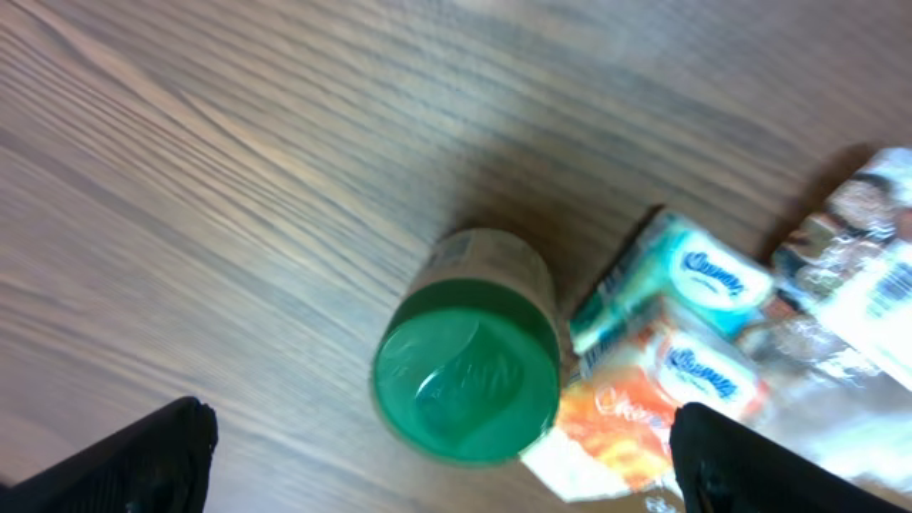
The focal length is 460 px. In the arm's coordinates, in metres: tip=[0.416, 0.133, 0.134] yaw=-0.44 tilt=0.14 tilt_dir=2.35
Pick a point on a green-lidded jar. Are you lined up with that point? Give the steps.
Green-lidded jar: at (466, 361)
Spot straight below the gripper: (478, 286)
Error right in the image: about -0.002 m
Error up in the image: about -0.021 m
Image right, in the arm's axes = (cos(yaw), sin(yaw)) = (cos(-0.44), sin(-0.44)) = (0.905, -0.426)
Image up, in the arm's axes = (-sin(yaw), cos(yaw)) = (0.426, 0.905)
Move = error right * image right + error up * image up = -0.002 * (0.905, -0.426) + (-0.021) * (0.426, 0.905) = (-0.011, -0.018) m
Goal = tip + move = (0.416, 0.133) + (-0.011, -0.018) = (0.405, 0.115) m
Distance to move = sqrt((-0.011)^2 + (-0.018)^2) = 0.021 m
Lined up (within 0.02 m)? 0.021 >= 0.02, so no
